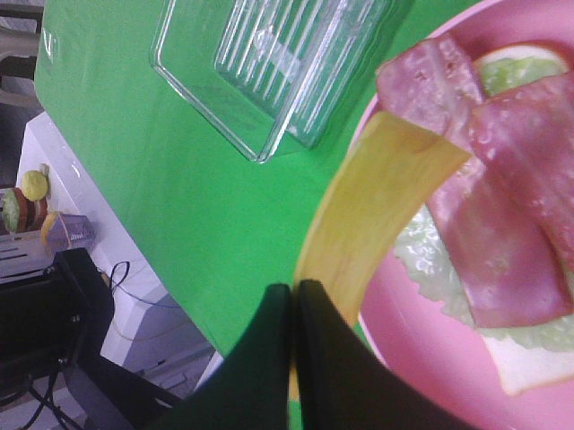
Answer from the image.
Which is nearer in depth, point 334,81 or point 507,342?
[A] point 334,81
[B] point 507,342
[B]
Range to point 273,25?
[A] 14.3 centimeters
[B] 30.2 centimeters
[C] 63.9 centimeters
[B]
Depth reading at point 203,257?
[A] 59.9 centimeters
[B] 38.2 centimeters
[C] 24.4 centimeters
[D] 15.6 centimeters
[B]
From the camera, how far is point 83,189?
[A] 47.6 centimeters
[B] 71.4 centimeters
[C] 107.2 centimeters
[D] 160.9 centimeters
[C]
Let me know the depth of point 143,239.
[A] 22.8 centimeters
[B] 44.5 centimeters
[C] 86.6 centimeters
[B]
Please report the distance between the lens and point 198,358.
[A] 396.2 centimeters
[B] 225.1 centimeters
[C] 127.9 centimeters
[C]
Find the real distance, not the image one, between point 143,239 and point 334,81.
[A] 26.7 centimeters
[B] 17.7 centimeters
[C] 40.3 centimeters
[A]
